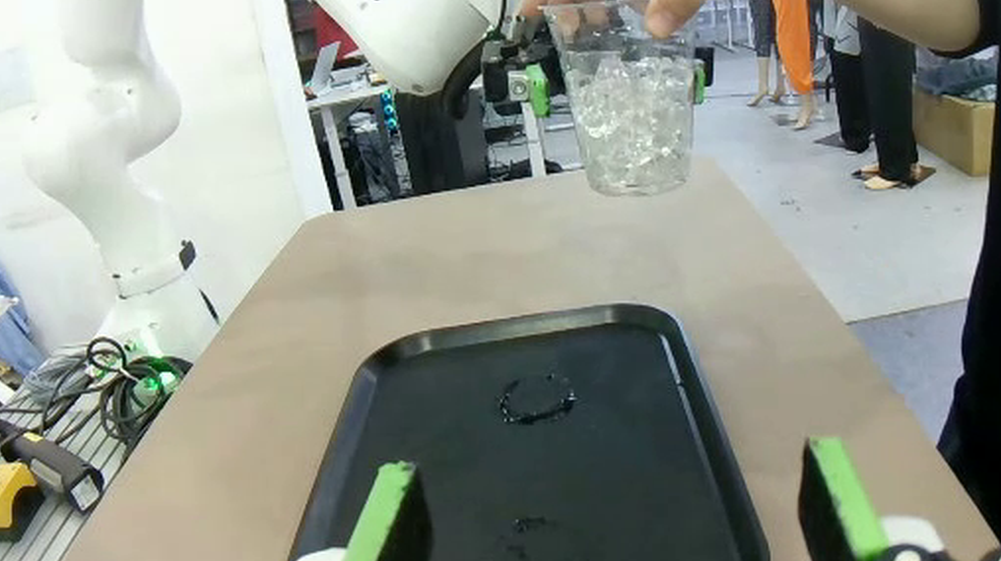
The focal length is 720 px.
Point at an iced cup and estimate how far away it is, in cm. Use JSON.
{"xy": [629, 81], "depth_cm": 36.9}
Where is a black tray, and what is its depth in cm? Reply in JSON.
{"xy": [600, 536], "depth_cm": 35.8}
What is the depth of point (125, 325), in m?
0.813
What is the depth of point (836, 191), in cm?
329.2
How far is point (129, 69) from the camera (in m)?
0.771
